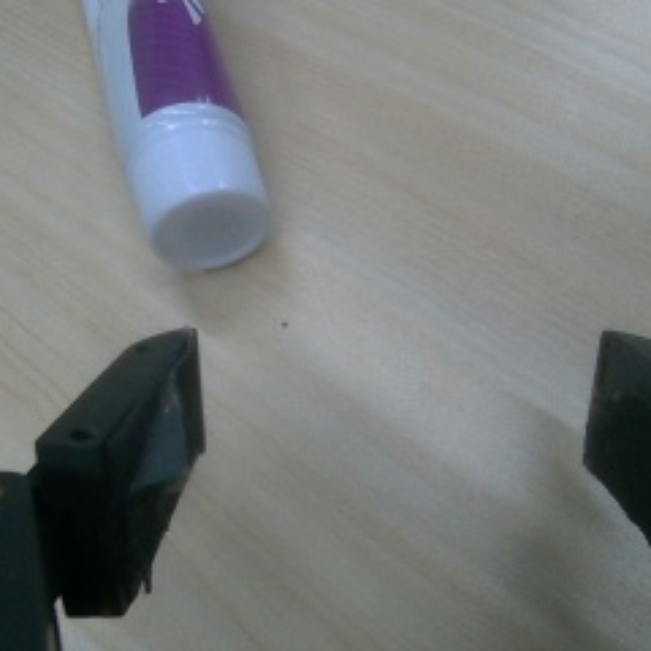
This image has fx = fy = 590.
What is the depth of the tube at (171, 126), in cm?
12.5
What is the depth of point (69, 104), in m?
0.17
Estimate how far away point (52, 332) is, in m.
0.14
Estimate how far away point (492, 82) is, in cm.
15.7
